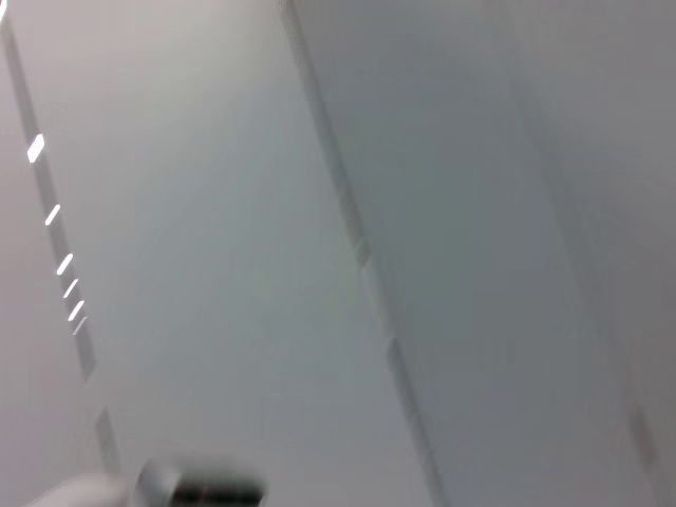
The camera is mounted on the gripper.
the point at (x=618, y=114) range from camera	20.0 inches
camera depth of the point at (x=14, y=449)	29.1 inches
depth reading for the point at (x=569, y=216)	21.5 inches
